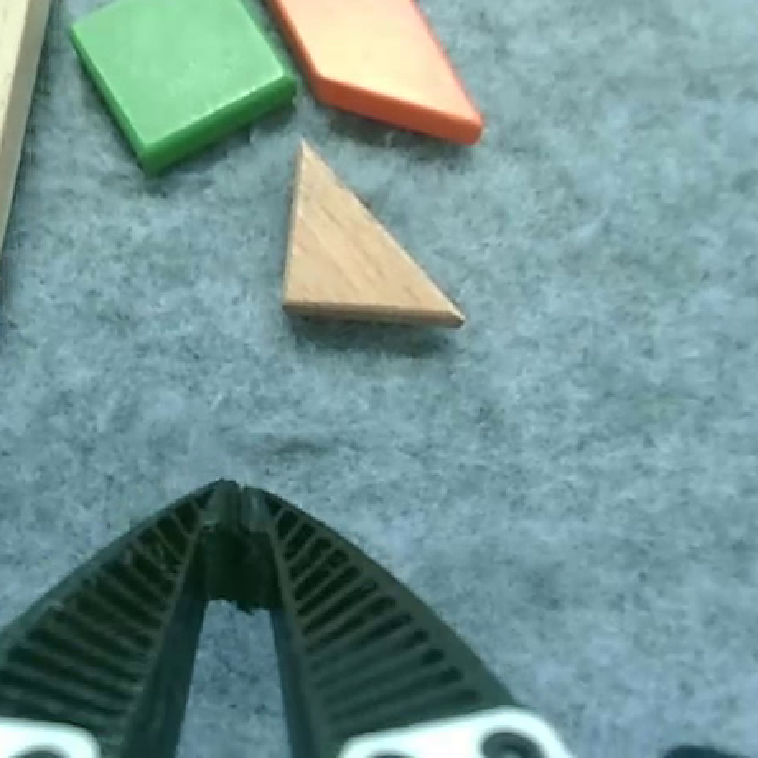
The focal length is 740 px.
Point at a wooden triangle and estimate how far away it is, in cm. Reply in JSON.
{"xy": [351, 271], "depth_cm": 14.3}
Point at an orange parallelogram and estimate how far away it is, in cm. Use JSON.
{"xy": [373, 56], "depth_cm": 15.4}
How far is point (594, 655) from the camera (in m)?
0.14
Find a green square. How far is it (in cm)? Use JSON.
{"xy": [187, 70], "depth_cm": 15.3}
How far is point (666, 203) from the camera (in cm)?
15.5
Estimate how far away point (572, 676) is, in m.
0.14
